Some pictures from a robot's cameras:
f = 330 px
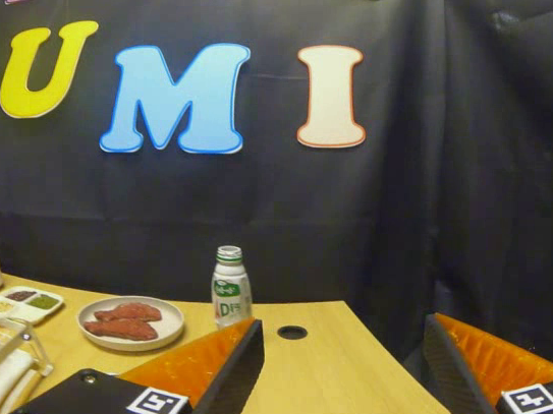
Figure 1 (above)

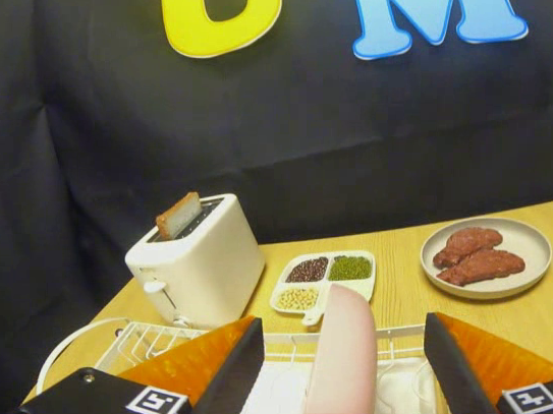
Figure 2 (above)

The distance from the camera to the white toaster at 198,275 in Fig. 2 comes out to 0.413 m.
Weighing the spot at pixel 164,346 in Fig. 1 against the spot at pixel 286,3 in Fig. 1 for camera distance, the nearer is the spot at pixel 164,346 in Fig. 1.
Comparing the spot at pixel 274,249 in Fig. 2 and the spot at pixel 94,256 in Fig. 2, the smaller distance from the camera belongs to the spot at pixel 274,249 in Fig. 2.
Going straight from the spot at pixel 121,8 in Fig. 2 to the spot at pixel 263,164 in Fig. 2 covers 0.601 m.
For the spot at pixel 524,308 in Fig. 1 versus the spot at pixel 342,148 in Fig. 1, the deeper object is the spot at pixel 342,148 in Fig. 1.
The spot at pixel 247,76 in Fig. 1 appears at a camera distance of 0.740 m.
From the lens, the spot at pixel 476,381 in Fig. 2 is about 0.076 m away.
